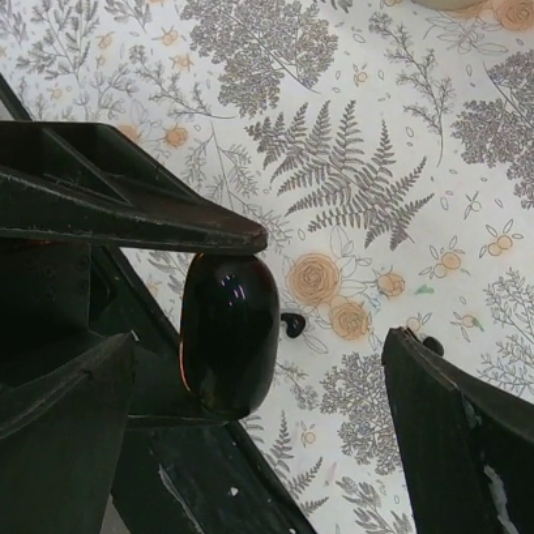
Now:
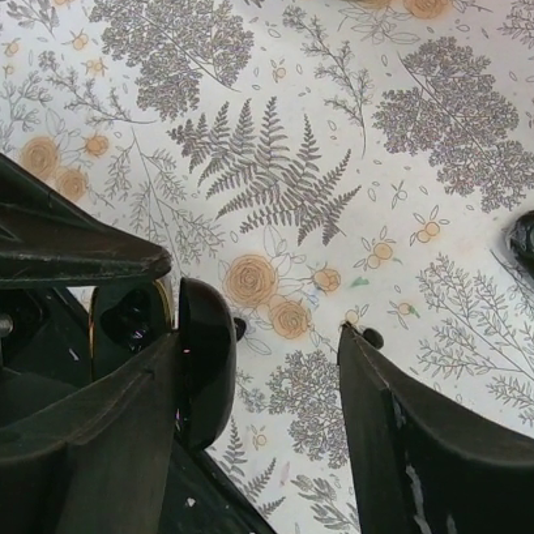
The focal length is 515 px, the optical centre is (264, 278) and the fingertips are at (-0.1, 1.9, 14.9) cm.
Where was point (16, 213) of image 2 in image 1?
[124, 183]
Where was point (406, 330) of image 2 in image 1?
[468, 343]
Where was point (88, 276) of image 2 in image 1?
[193, 243]
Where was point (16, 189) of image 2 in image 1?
[125, 162]
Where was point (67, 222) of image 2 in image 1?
[171, 195]
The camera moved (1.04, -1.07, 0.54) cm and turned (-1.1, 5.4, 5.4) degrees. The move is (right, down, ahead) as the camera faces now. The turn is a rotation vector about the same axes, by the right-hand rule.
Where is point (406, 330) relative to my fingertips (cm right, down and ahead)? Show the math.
In image 1: (468, 343)
Lens distortion: small
Without the rotation = (468, 343) rotated by (1.1, -5.4, -5.4) degrees = (418, 314)
Shift in y = 314 − 330 = -16 px
Pixels from centre = 314 − 278 = 36 px
Depth = (focal length × move down − pixels from centre × move ahead) / shift = (515 × (-1.07) − 36 × 0.54) / (-16) = (-551.05 − 19.44) / (-16) = -570.49 / (-16) = 35.7 cm
Right of the camera = (x − centre x) × depth / focal length = (406 − 264) × 35.7 / 515 = 9.8 cm
Down from the camera = (y − centre y) × depth / focal length = (330 − 278) × 35.7 / 515 = 3.6 cm
From the fingertips = (right, down, depth) − fingertips = (9.8, 3.6, 35.7) − (-0.1, 1.9, 14.9) = (9.9, 1.7, 20.8) cm
Between the fingers? no
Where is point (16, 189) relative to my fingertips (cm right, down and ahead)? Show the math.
In image 1: (125, 162)
Lens distortion: small
Without the rotation = (125, 162) rotated by (1.1, -5.4, -5.4) degrees = (59, 164)
Shift in x = 59 − 16 = 43 px
Pixels from centre = 59 − 264 = -205 px
Depth = (focal length × move right − pixels from centre × move ahead) / shift = (515 × 1.04 − (-205) × 0.54) / 43 = (535.6 − (-110.7)) / 43 = 646.3 / 43 = 15.0 cm
Right of the camera = (x − centre x) × depth / focal length = (16 − 264) × 15.0 / 515 = -7.2 cm
Down from the camera = (y − centre y) × depth / focal length = (189 − 278) × 15.0 / 515 = -2.6 cm
From the fingertips = (right, down, depth) − fingertips = (-7.2, -2.6, 15.0) − (-0.1, 1.9, 14.9) = (-7.1, -4.5, 0.1) cm
Between the fingers? no
